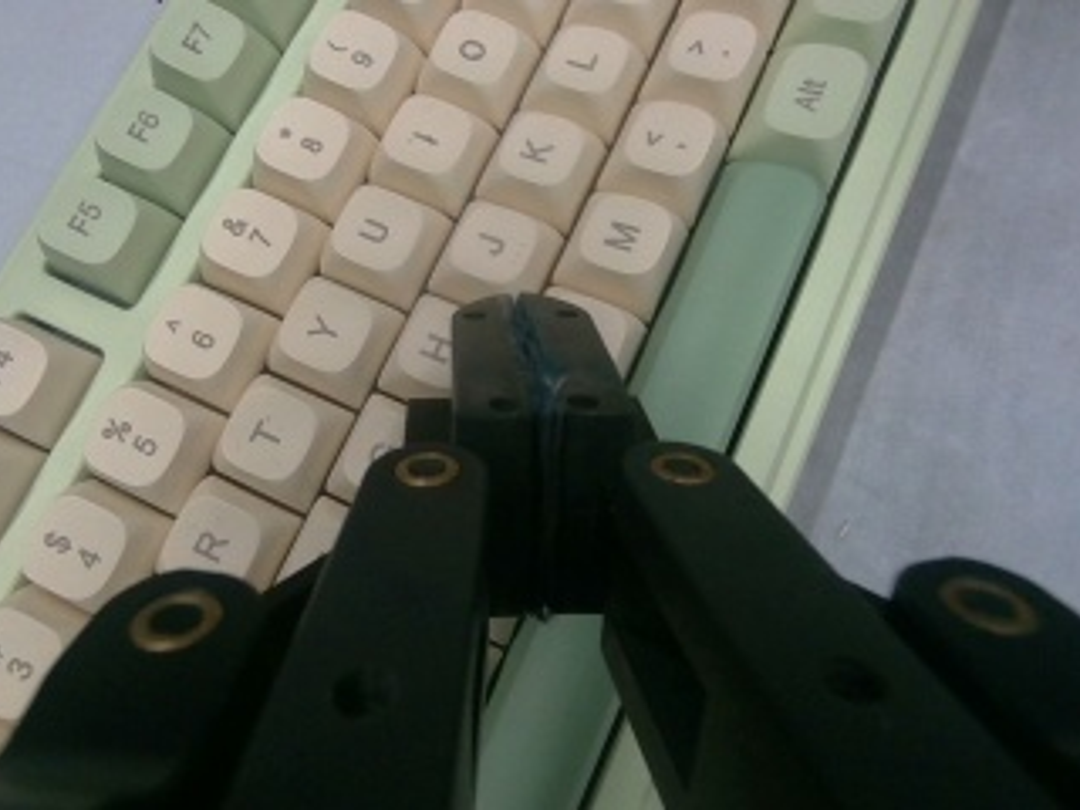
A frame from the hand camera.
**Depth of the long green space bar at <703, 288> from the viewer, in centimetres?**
11.4cm

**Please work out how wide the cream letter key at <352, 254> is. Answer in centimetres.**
1.7cm

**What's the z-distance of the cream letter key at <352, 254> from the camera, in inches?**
4.8in

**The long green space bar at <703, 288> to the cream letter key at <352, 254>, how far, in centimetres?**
5.7cm

